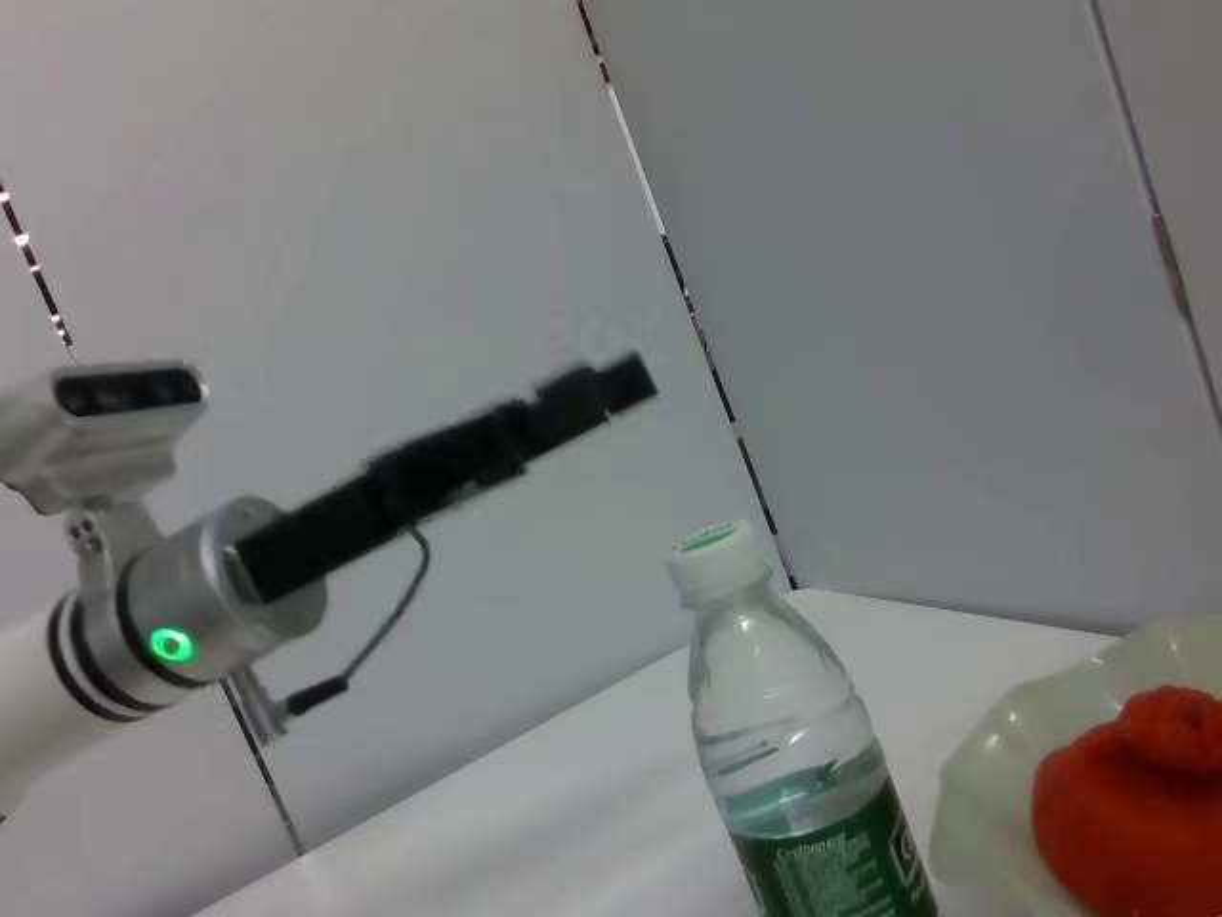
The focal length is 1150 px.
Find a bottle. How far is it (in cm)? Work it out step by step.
Location: (787, 746)
Edge pixels: (701, 764), (863, 707)
Size in the image = √((863 − 701)² + (764 − 707)²) = 172 px
True size ≈ 5.8 cm
Distance = focal length × true size / size in the image = 1150 × 5.8 / 172 = 38.8 cm
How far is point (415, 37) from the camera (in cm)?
78.9
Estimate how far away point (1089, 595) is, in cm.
63.3
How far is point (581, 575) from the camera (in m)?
0.845
